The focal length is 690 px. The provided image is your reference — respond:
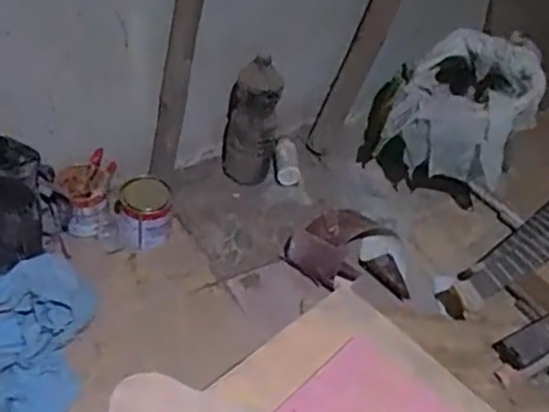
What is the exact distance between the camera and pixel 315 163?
1.645m

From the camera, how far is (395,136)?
4.817ft

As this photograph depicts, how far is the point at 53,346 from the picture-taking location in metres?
1.159

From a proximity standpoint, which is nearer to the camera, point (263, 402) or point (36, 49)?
point (263, 402)

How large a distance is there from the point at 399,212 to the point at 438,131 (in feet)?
0.666

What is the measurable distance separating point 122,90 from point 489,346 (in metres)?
0.860

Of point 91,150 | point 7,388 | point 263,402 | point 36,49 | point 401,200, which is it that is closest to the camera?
point 263,402

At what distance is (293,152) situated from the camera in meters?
1.580

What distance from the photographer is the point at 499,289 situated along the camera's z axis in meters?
1.345

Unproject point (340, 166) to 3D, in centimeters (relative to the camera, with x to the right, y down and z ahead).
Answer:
(15.7, -9.2, 164.9)

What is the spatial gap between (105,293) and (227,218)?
32.8 centimetres

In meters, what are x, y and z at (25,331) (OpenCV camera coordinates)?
(-0.416, 0.210, 1.142)

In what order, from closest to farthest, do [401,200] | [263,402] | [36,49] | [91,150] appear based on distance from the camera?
[263,402] → [36,49] → [91,150] → [401,200]

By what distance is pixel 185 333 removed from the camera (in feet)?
4.056

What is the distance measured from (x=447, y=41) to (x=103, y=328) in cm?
92.2

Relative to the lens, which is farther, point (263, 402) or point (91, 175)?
point (91, 175)

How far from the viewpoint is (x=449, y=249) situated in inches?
59.20

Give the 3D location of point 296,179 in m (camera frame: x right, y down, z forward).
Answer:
(0.049, -0.060, 1.548)

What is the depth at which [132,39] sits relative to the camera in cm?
134.8

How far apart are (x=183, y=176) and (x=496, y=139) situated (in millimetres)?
676

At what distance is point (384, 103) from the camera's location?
1657mm

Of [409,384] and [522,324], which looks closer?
[409,384]

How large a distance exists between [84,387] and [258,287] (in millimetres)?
375
